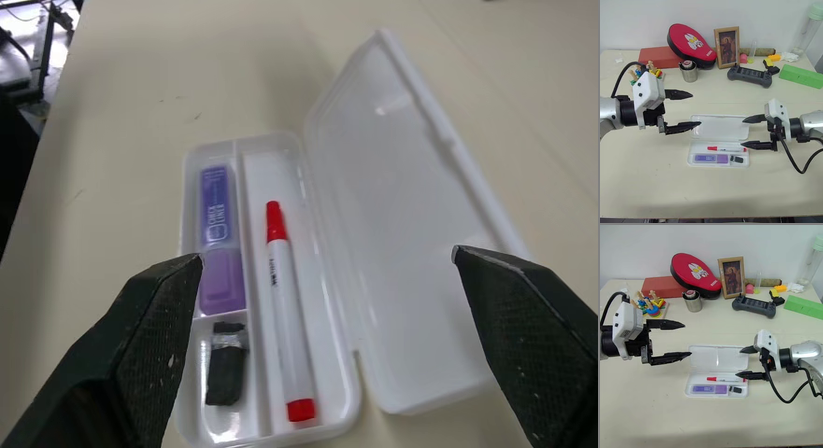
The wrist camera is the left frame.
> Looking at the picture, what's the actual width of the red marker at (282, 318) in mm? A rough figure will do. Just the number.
14
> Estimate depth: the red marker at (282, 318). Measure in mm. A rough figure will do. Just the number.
200
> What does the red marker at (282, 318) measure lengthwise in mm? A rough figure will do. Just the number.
129
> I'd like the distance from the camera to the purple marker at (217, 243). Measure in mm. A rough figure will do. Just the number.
222
